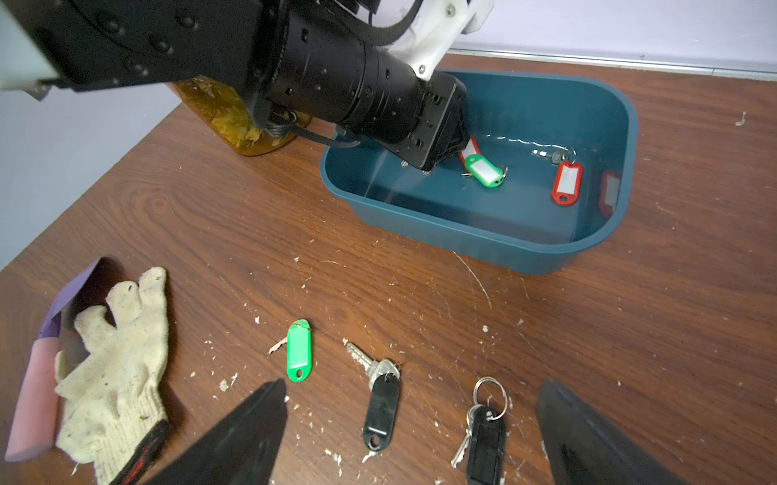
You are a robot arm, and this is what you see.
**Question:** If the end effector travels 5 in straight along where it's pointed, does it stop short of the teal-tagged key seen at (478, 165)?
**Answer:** Yep

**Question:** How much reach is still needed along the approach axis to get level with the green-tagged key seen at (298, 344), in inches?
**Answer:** 4.8 in

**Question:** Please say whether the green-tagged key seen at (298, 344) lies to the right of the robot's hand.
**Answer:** Nope

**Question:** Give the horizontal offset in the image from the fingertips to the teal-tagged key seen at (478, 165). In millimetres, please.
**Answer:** Right by 83 mm

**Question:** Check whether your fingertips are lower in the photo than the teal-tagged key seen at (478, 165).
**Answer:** Yep

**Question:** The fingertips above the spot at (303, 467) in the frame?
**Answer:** Yep

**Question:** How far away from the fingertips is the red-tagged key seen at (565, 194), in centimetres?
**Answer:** 24.3 cm

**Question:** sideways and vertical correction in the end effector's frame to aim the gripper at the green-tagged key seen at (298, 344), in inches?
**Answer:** Left by 3.7 in, down by 4.1 in

